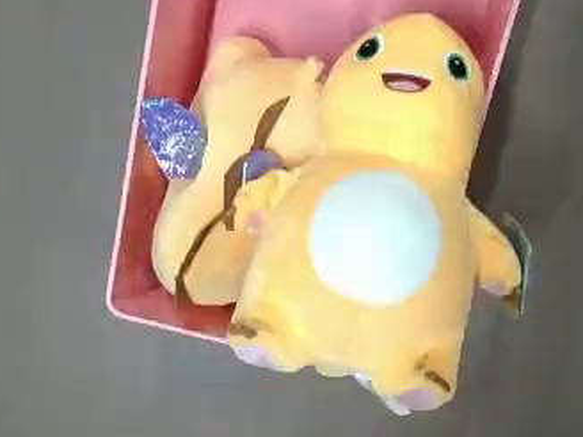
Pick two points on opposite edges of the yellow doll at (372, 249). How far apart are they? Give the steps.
Physical span ~ 22.1 cm
Edge pixels: (299, 368), (481, 74)
Span in pixels = sqrt((481 - 299)**2 + (368 - 74)**2) = 346 px
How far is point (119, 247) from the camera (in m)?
0.516
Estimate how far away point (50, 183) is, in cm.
60.6
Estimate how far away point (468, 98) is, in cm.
42.7
